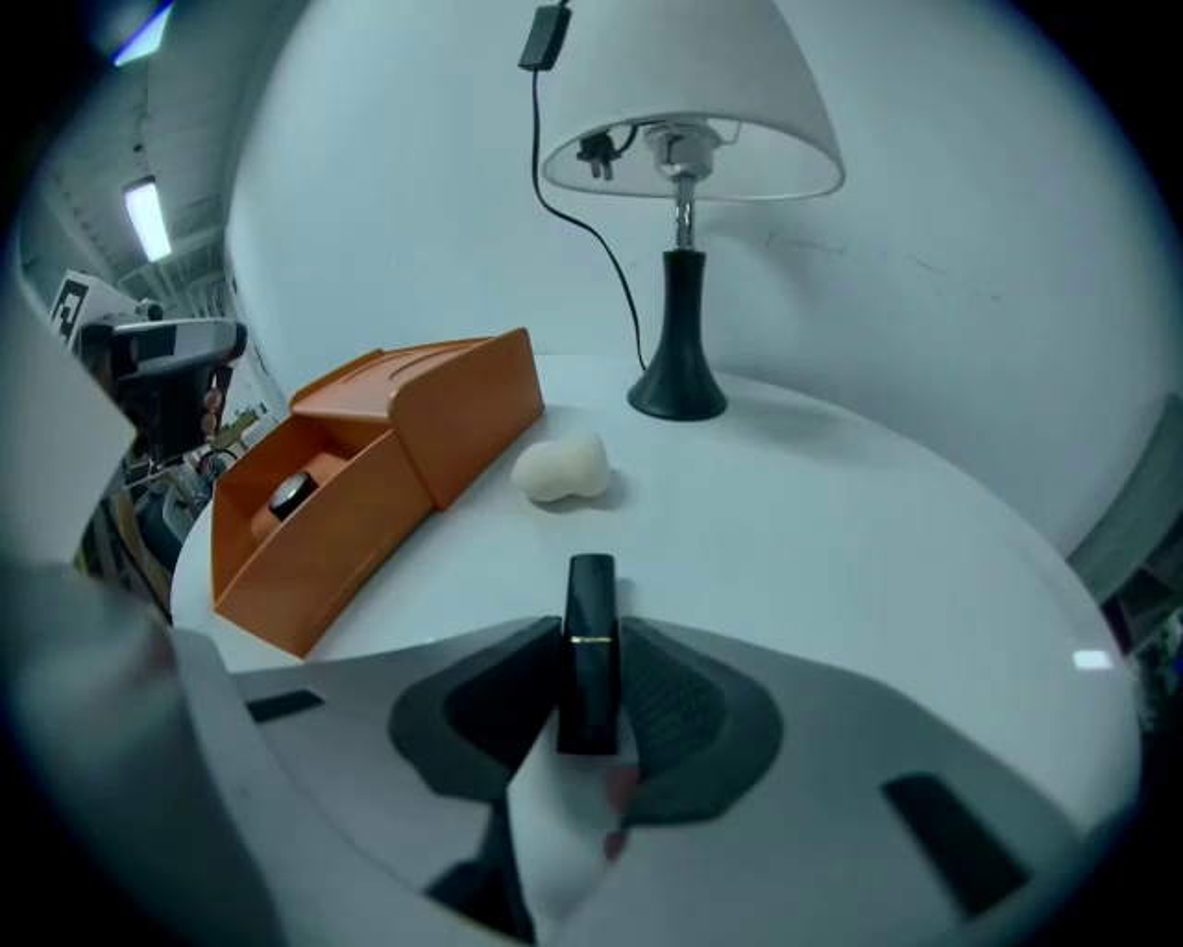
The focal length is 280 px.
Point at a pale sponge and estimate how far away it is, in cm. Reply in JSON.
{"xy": [561, 465], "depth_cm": 15.0}
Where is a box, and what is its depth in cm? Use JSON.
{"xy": [350, 479], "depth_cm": 11.4}
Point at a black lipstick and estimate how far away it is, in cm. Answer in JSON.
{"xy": [586, 640], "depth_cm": 10.1}
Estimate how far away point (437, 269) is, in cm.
40.4
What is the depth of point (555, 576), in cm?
13.2
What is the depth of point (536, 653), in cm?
8.8
